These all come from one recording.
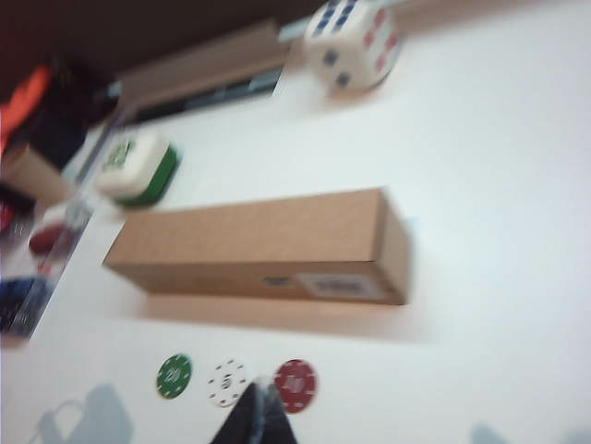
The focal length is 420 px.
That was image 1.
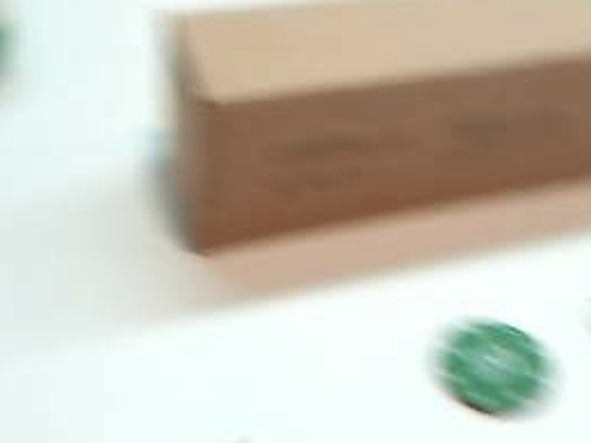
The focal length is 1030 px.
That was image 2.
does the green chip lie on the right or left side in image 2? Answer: right
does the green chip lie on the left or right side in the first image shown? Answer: left
